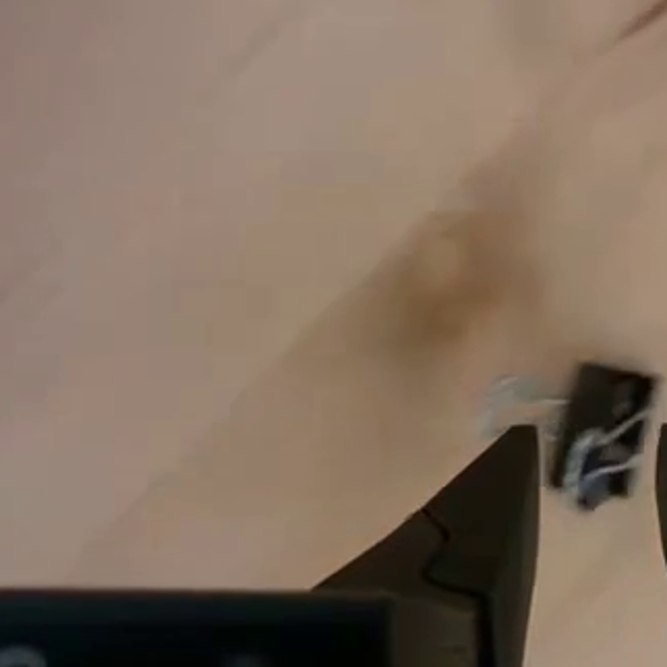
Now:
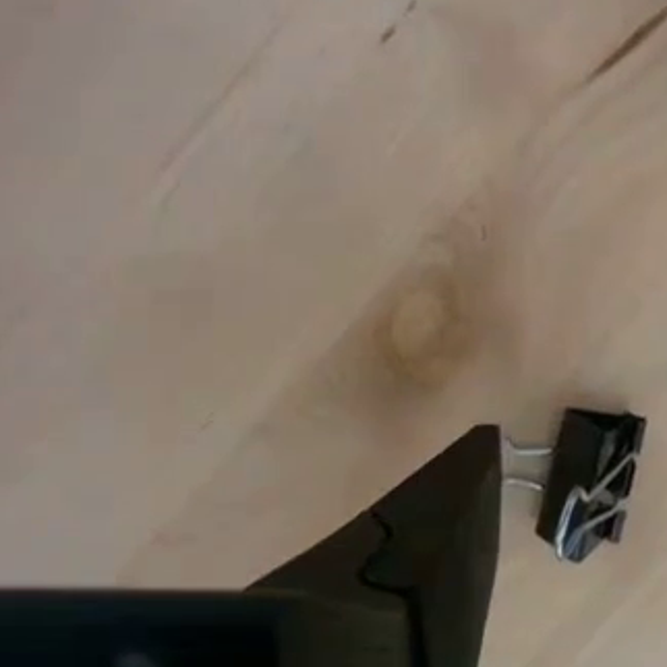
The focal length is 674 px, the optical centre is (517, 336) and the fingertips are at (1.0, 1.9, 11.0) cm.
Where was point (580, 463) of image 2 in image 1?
[594, 414]
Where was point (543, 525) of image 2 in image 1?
[556, 472]
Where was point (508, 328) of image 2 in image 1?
[527, 279]
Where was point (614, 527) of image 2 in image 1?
[625, 483]
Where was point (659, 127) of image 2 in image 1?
out of view
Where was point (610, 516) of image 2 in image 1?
[621, 470]
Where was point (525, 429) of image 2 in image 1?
[541, 380]
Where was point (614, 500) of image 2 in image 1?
[626, 455]
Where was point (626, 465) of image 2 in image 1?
[638, 421]
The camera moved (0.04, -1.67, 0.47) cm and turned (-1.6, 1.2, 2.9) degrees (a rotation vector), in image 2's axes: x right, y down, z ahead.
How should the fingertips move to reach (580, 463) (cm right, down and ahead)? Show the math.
Match in image 1: (594, 414)
Lens distortion: small
Corrected for the turn = (594, 414) rotated by (1.6, -1.2, -2.9) degrees = (583, 391)
Disparity in y = 391 - 463 = -72 px
Pixels from centre = 391 - 336 = 55 px
Depth = (focal length * move down - pixels from centre * move ahead) / disparity = (674 * (-1.67) - 55 * 0.47) / (-72) = (-1125.58 - 25.85) / (-72) = -1151.43 / (-72) = 16.0 cm
Right of the camera = (x - centre x) * depth / focal length = (580 - 517) * 16.0 / 674 = 1.5 cm
Down from the camera = (y - centre y) * depth / focal length = (463 - 336) * 16.0 / 674 = 3.0 cm
From the fingertips = (right, down, depth) - fingertips = (1.5, 3.0, 16.0) - (1.0, 1.9, 11.0) = (0.5, 1.1, 5.0) cm
Between the fingers? no
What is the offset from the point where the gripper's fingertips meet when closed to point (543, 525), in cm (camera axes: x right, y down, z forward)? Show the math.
Match in image 1: (556, 472)
Lens distortion: small
Corrected for the turn = (556, 472) rotated by (1.6, -1.2, -2.9) degrees = (548, 451)
Disparity in y = 451 - 525 = -74 px
Pixels from centre = 451 - 336 = 115 px
Depth = (focal length * move down - pixels from centre * move ahead) / disparity = (674 * (-1.67) - 115 * 0.47) / (-74) = (-1125.58 - 54.05) / (-74) = -1179.63 / (-74) = 15.9 cm
Right of the camera = (x - centre x) * depth / focal length = (543 - 517) * 15.9 / 674 = 0.6 cm
Down from the camera = (y - centre y) * depth / focal length = (525 - 336) * 15.9 / 674 = 4.5 cm
From the fingertips = (right, down, depth) - fingertips = (0.6, 4.5, 15.9) - (1.0, 1.9, 11.0) = (-0.4, 2.6, 4.9) cm
Between the fingers? no
